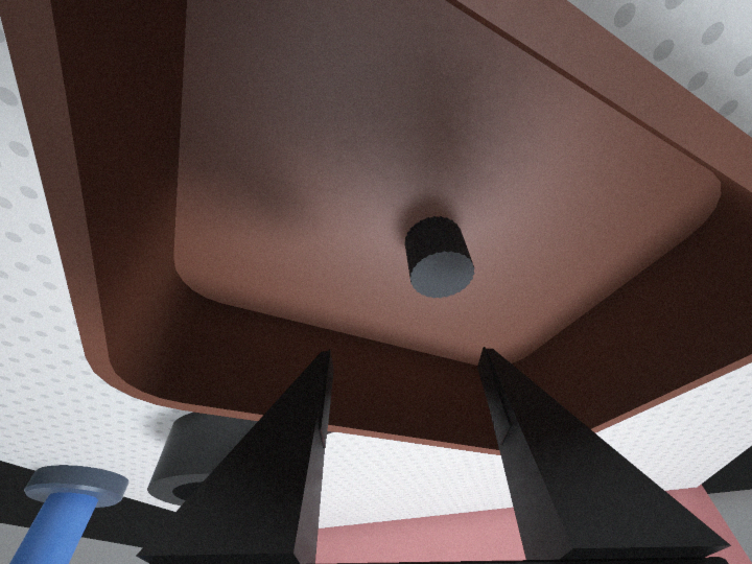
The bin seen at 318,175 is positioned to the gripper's left.
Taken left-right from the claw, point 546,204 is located 6 cm to the right.
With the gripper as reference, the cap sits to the right.
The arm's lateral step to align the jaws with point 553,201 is 7 cm to the right.
